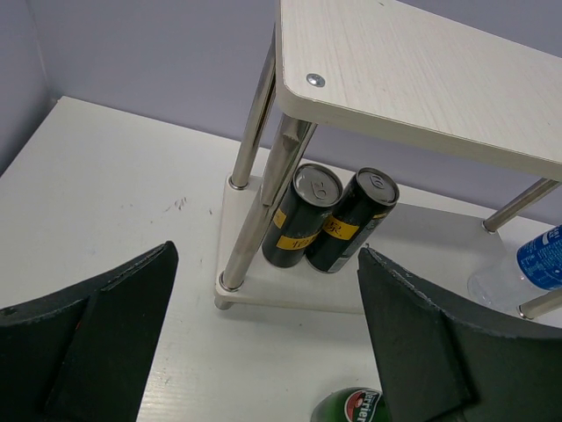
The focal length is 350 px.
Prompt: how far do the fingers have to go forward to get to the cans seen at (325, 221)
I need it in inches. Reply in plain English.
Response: The cans seen at (325, 221) lies ahead of the gripper tips, along the gripper axis, by 5.8 inches.

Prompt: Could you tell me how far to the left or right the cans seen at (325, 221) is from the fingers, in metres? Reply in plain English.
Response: Relative to the jaws, the side-to-side position of the cans seen at (325, 221) is 0.053 metres to the right.

